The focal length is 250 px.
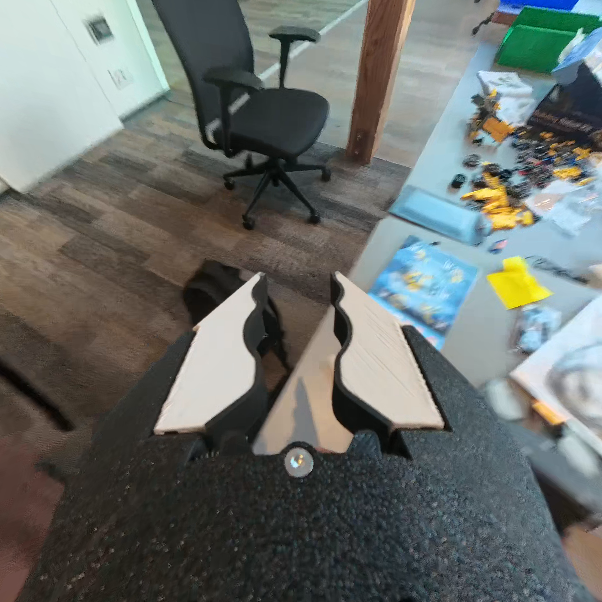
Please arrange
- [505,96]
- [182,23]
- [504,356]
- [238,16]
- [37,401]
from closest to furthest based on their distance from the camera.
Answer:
[504,356]
[505,96]
[182,23]
[37,401]
[238,16]

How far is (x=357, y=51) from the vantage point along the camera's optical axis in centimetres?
268.7

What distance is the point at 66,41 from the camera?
1.59 meters

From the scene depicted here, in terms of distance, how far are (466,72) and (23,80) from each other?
2.37m

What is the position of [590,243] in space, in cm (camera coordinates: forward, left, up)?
(54.0, -61.8, 12.4)

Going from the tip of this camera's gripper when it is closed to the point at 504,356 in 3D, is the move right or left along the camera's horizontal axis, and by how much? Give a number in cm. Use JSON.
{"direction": "right", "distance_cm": 28.1}

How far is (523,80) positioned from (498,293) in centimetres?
99.5

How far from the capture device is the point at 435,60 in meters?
2.53

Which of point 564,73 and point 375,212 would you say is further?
point 375,212

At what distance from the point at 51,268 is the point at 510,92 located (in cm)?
217.1

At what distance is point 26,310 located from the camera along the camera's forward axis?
1249mm

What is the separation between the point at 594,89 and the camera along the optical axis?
630 mm

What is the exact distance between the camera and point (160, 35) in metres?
2.46

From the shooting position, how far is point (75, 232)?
4.935 feet

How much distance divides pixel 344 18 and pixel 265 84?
6.301 feet

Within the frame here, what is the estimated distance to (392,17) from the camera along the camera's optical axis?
1.16 metres

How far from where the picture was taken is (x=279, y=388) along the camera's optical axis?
1.04 meters

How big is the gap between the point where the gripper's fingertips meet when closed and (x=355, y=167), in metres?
1.86

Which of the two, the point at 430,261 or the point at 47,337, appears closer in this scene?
the point at 430,261

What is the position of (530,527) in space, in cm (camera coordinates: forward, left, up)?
(4.6, -4.2, -4.2)

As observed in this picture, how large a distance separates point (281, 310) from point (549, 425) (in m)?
1.01

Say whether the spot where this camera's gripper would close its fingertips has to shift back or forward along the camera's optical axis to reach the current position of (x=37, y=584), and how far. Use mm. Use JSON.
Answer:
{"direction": "back", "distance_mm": 113}

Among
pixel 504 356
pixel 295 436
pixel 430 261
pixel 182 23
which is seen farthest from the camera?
pixel 182 23

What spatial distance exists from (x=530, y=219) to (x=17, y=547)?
1452 mm

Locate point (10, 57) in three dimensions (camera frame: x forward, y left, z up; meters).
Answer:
(1.424, 1.638, 1.374)

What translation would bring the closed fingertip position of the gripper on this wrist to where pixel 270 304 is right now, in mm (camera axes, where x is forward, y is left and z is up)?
(771, 110, -27)

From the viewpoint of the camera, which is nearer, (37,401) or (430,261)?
(430,261)
